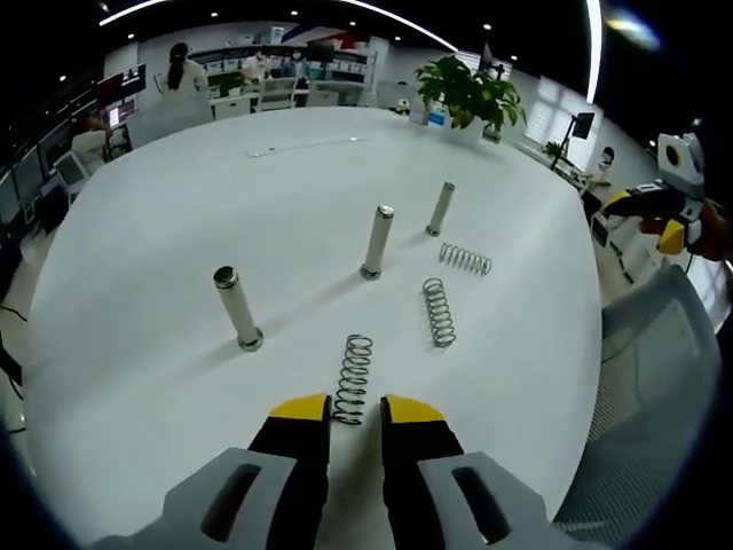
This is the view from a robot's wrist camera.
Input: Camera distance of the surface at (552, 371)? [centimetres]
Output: About 14.7 centimetres.
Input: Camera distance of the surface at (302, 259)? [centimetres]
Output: About 19.2 centimetres.
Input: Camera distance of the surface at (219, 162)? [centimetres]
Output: About 32.8 centimetres.
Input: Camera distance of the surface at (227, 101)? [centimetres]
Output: About 172.9 centimetres.
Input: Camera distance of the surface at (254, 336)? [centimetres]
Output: About 13.0 centimetres.
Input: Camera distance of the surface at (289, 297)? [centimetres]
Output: About 16.5 centimetres.
